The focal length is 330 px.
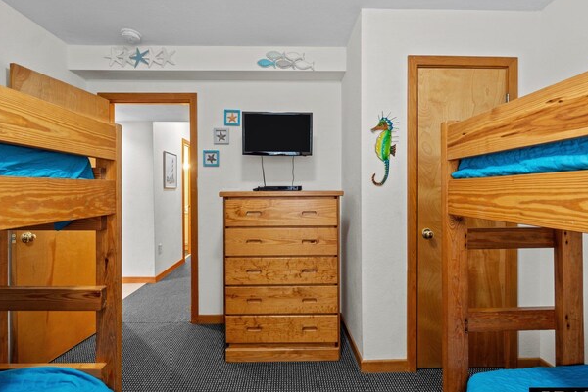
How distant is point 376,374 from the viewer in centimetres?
202

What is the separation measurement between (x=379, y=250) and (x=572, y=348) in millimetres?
995

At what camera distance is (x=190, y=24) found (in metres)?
2.28

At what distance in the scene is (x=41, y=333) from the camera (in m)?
2.17

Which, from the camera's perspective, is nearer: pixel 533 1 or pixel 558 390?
pixel 558 390

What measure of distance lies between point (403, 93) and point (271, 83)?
1189 mm

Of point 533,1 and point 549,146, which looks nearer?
point 549,146

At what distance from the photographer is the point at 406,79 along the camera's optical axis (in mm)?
2072

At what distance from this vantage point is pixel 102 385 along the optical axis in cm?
111

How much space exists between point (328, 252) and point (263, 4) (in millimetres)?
1619

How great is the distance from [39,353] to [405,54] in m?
3.09

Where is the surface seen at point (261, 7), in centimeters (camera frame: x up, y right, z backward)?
(119, -21, -208)

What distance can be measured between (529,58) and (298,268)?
200 centimetres

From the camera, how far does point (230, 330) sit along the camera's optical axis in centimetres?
215

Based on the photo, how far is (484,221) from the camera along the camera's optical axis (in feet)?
6.90

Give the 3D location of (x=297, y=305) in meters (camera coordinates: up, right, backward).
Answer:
(-0.72, 0.02, -2.15)

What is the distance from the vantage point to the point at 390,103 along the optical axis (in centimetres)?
207

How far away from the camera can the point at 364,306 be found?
6.82ft

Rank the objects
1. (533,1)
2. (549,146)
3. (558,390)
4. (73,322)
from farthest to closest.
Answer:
(73,322) > (533,1) > (558,390) > (549,146)

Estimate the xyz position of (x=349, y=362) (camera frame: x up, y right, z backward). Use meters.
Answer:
(-1.10, 0.37, -2.16)

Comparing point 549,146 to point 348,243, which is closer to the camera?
point 549,146

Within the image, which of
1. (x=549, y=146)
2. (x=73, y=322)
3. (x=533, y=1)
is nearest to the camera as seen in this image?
(x=549, y=146)

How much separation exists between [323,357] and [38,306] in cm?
163
